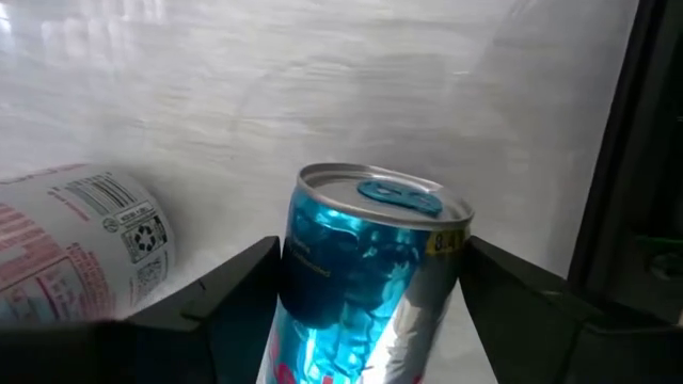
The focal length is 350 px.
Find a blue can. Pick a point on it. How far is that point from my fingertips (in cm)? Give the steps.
Where the fingertips would meet: pixel (373, 250), depth ~ 10.9 cm
Blue can: pixel (368, 273), depth ~ 8.2 cm
Forward = object depth - fingertip depth = 8.2 - 10.9 = -2.7 cm
Right of the fingertips ~ -0.4 cm
Down from the fingertips ~ 0.1 cm
Distance = sqrt(forward**2 + right**2 + down**2) = sqrt((-2.7)**2 + (-0.4)**2 + 0.1**2) = 2.7 cm
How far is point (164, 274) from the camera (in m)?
0.139
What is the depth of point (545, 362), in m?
0.070
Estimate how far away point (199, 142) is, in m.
0.132
